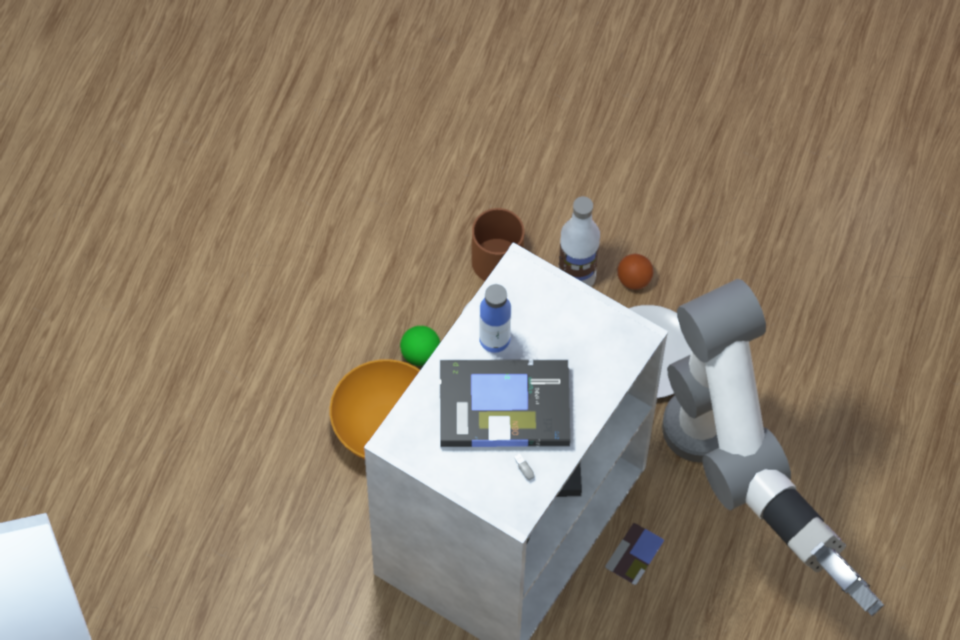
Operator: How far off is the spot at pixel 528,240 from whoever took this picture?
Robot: 4.3 meters
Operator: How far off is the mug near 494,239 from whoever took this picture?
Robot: 4.3 meters
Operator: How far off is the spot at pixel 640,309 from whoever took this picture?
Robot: 4.2 meters
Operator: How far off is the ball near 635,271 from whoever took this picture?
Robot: 4.2 meters
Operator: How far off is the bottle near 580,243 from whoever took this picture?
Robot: 4.1 meters
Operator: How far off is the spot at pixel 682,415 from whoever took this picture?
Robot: 4.1 meters
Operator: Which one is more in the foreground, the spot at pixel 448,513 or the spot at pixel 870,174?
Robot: the spot at pixel 448,513
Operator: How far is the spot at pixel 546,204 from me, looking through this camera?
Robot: 4.3 meters
